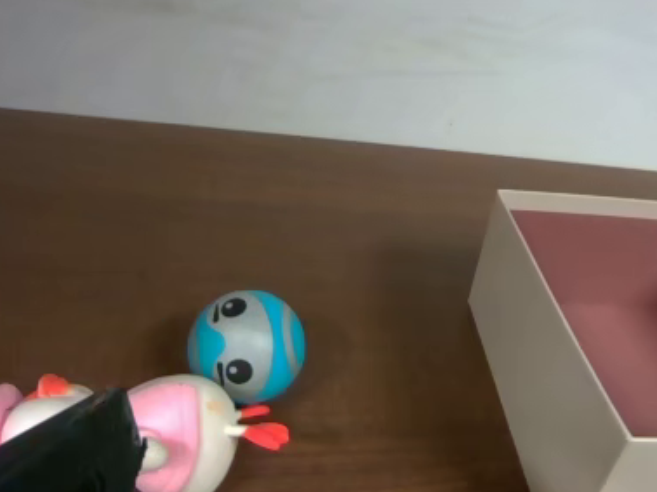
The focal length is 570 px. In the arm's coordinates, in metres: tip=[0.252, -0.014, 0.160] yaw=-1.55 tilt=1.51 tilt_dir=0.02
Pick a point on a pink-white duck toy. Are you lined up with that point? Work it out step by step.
Pink-white duck toy: pixel (178, 435)
Spot straight below the gripper: below the picture
Error right in the picture ≈ -0.076 m
Error up in the picture ≈ 0.090 m
Picture right, in the arm's axes = (cos(yaw), sin(yaw)) = (cos(-1.55), sin(-1.55)) = (0.021, -1.000)
Picture up, in the arm's axes = (-sin(yaw), cos(yaw)) = (1.000, 0.021)
Move = error right × picture right + error up × picture up = -0.076 × (0.021, -1.000) + 0.090 × (1.000, 0.021) = (0.088, 0.078) m
New position = tip + move = (0.252, -0.014) + (0.088, 0.078) = (0.340, 0.064) m
Length of the move = √(0.088² + 0.078²) = 0.118 m
Lined up (within 0.02 m)? 0.118 ≥ 0.02, so no
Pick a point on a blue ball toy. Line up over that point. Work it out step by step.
Blue ball toy: pixel (247, 341)
Spot straight below the gripper: below the picture
Error right in the picture ≈ -0.061 m
Error up in the picture ≈ 0.139 m
Picture right, in the arm's axes = (cos(yaw), sin(yaw)) = (cos(-1.55), sin(-1.55)) = (0.021, -1.000)
Picture up, in the arm's axes = (-sin(yaw), cos(yaw)) = (1.000, 0.021)
Move = error right × picture right + error up × picture up = -0.061 × (0.021, -1.000) + 0.139 × (1.000, 0.021) = (0.138, 0.064) m
New position = tip + move = (0.252, -0.014) + (0.138, 0.064) = (0.390, 0.050) m
Length of the move = √(0.138² + 0.064²) = 0.152 m
Lined up before the move (within 0.02 m)? 0.152 ≥ 0.02, so no
